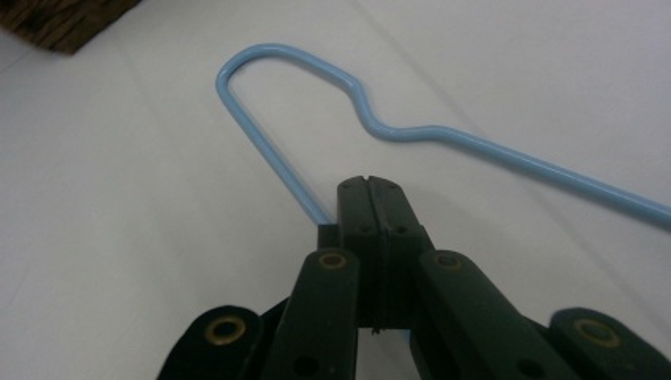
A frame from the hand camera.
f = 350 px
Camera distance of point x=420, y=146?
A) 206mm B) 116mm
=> B
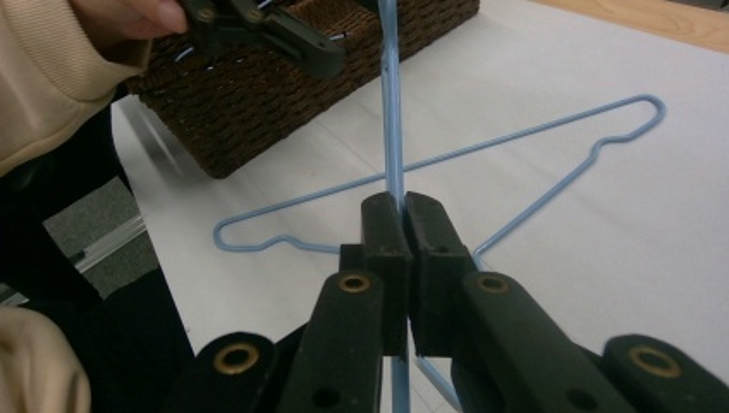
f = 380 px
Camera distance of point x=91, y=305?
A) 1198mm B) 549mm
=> B
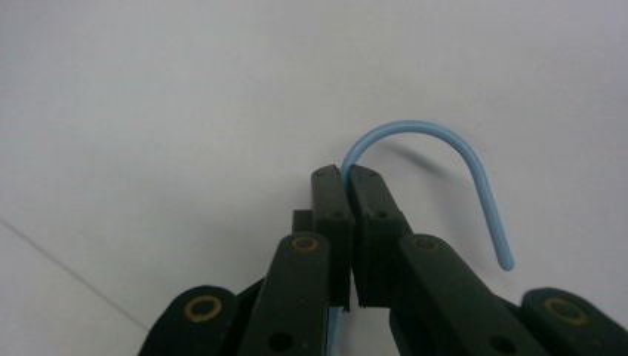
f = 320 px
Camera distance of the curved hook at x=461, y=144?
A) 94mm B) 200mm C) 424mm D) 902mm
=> A
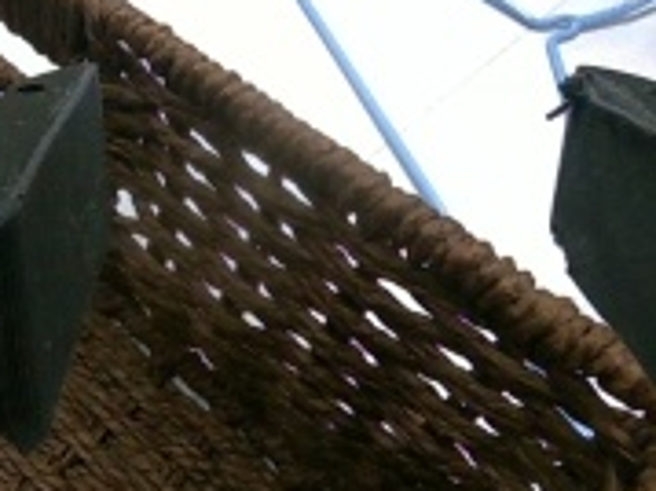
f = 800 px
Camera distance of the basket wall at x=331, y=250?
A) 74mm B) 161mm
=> B
